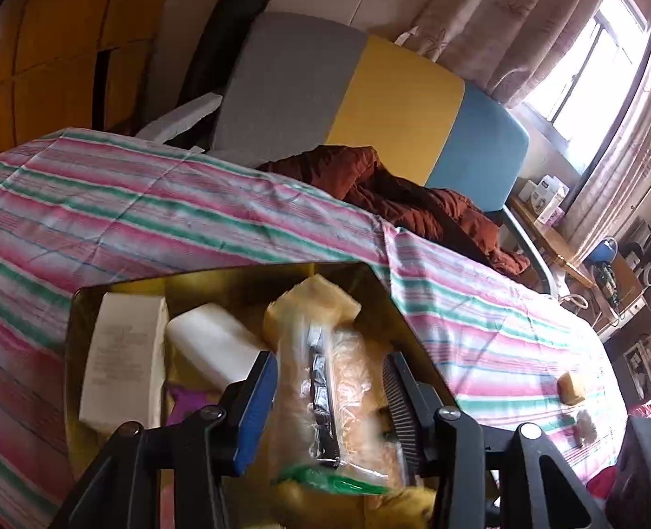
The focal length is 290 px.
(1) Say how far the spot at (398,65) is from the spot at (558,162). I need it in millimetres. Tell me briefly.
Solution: About 1136 millimetres.
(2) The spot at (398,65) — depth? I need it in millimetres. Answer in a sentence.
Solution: Its depth is about 765 millimetres.
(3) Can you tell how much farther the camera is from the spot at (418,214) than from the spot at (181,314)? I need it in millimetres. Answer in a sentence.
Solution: It's 351 millimetres farther away.
